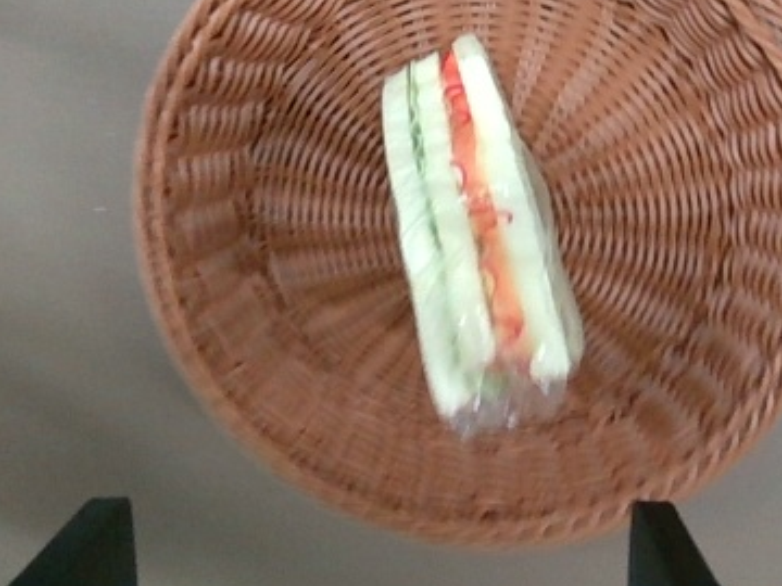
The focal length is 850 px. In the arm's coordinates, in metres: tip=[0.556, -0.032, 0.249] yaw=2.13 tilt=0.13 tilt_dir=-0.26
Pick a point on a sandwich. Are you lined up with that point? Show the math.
Sandwich: at (476, 235)
Going straight down, the gripper lands at: (450, 301)
Offset right in the image: about 0.008 m
Offset up in the image: about 0.019 m
Image right, in the arm's axes = (cos(yaw), sin(yaw)) = (cos(2.13), sin(2.13)) = (-0.531, 0.848)
Image up, in the arm's axes = (-sin(yaw), cos(yaw)) = (-0.848, -0.531)
Move = offset right * image right + offset up * image up = 0.008 * (-0.531, 0.848) + 0.019 * (-0.848, -0.531) = (-0.020, -0.003) m
New position = tip + move = (0.556, -0.032) + (-0.020, -0.003) = (0.536, -0.035) m
Distance to move = sqrt((-0.020)^2 + (-0.003)^2) = 0.02022 m
Lined up (within 0.02 m)? 0.02022 >= 0.02, so no
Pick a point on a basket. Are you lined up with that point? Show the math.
Basket: at (707, 365)
Going straight down, the gripper lands at: (450, 301)
Offset right in the image: about 0.107 m
Offset up in the image: about -0.059 m
Image right, in the arm's axes = (cos(yaw), sin(yaw)) = (cos(2.13), sin(2.13)) = (-0.531, 0.848)
Image up, in the arm's axes = (-sin(yaw), cos(yaw)) = (-0.848, -0.531)
Move = offset right * image right + offset up * image up = 0.107 * (-0.531, 0.848) + (-0.059) * (-0.848, -0.531) = (-0.007, 0.122) m
New position = tip + move = (0.556, -0.032) + (-0.007, 0.122) = (0.549, 0.090) m
Distance to move = sqrt((-0.007)^2 + 0.122^2) = 0.122 m
Lined up (within 0.02 m)? 0.122 >= 0.02, so no
